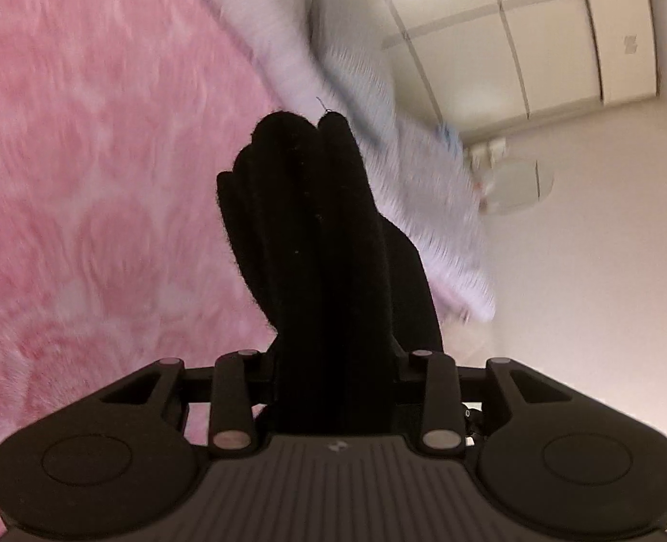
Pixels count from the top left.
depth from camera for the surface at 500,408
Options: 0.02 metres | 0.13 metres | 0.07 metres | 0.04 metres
0.07 metres
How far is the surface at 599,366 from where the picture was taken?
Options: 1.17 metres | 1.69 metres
1.17 metres
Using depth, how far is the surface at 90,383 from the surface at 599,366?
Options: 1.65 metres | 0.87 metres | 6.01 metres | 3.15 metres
1.65 metres
